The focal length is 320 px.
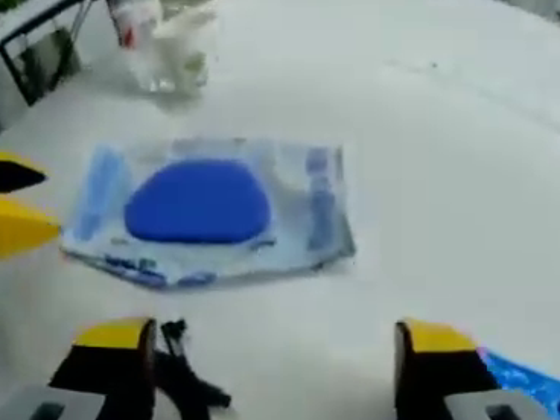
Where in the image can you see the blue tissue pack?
[537,397]

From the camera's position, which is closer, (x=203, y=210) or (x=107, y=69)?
(x=203, y=210)

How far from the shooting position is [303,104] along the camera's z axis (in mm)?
312

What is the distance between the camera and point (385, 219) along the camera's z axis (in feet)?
0.724

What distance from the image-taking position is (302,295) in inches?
7.59

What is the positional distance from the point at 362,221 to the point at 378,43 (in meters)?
0.304

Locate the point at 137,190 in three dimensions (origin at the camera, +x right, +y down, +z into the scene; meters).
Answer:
(-0.114, -0.014, 0.241)

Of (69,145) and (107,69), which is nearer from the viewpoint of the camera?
(69,145)

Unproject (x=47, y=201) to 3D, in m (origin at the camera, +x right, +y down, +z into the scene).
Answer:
(-0.229, -0.003, 0.260)

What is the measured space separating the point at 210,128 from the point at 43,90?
2251 mm

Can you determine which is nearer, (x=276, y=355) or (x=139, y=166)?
(x=276, y=355)

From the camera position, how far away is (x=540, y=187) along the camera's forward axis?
0.220m

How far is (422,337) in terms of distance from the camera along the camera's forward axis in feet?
0.302

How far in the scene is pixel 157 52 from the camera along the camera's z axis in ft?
0.963

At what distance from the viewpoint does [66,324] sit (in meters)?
0.184

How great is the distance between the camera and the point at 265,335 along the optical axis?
179 millimetres

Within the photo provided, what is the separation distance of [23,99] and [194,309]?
1.722m

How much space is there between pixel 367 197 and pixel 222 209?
0.346 ft
